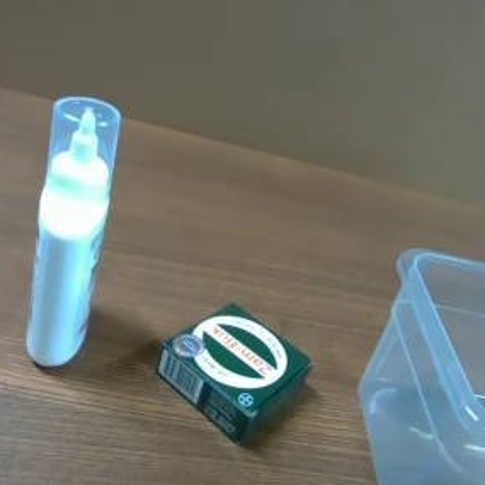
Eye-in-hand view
Confirm or deny: the small green box is wider than 10 centimeters. Write 1 for yes and 0 for no.
Answer: 0
For this image, determine the depth of the small green box.
Answer: approx. 29.7 centimeters
